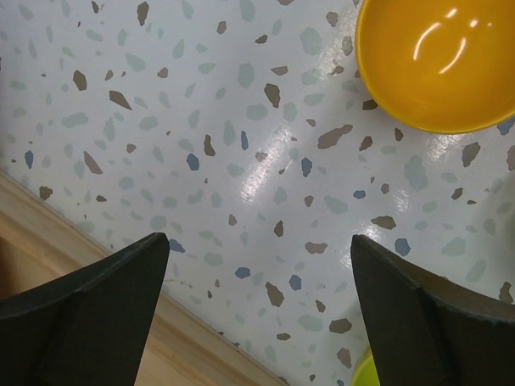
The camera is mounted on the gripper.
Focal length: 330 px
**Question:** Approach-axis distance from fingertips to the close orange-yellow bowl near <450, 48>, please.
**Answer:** About 5.3 in along the axis.

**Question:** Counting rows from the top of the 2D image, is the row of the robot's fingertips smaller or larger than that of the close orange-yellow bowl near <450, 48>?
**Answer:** The row number is larger for the robot's fingertips.

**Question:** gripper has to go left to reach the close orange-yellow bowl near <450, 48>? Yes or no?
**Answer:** no

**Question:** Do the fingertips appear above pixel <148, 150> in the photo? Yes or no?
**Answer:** No.

